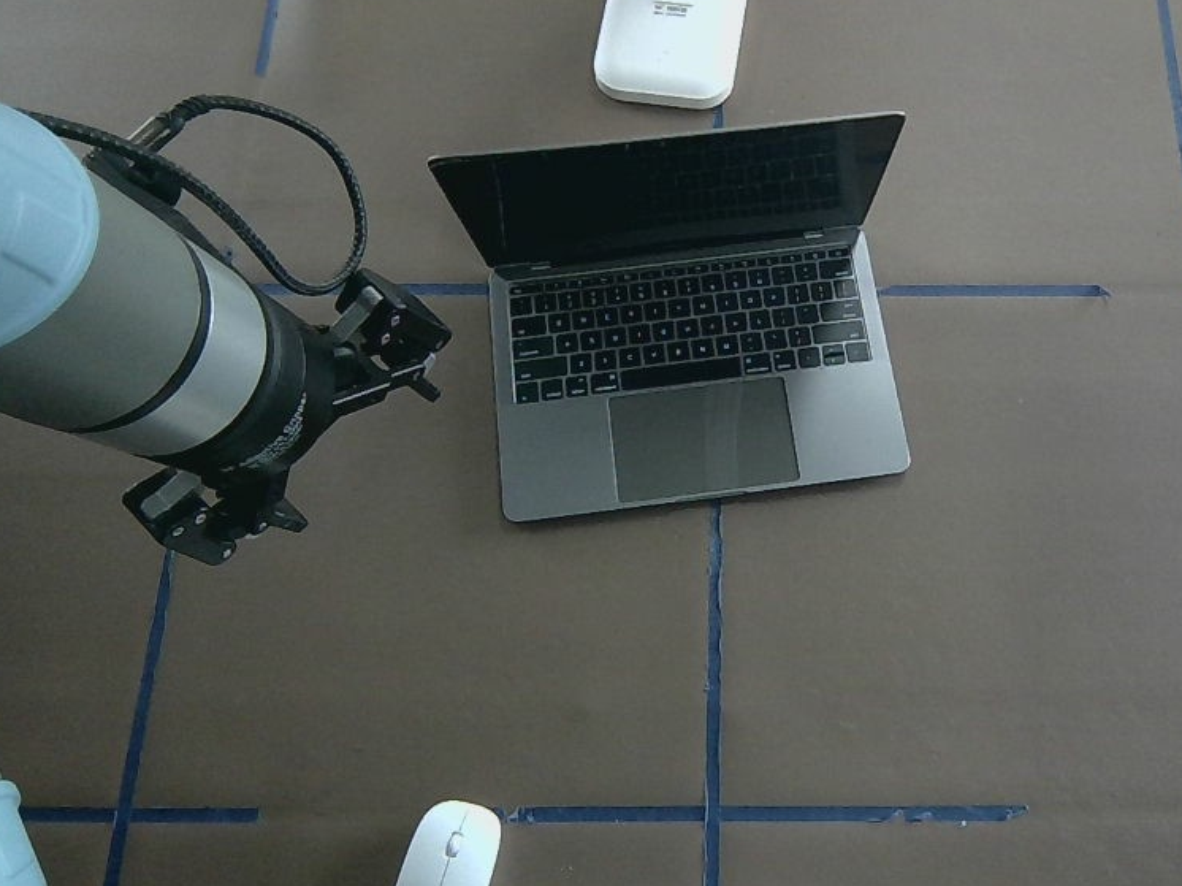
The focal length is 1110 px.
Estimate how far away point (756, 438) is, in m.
0.843
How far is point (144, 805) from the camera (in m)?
0.758
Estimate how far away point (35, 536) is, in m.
0.821
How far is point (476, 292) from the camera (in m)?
0.894
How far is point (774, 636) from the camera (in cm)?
79.8
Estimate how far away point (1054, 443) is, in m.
0.854
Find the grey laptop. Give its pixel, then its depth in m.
(590, 252), 0.895 m
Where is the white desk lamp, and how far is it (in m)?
(671, 27), 0.966 m
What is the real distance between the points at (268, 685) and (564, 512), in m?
0.240
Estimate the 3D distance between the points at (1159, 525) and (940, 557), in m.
0.167
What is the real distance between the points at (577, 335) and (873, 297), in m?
0.238
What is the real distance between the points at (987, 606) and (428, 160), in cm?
56.7
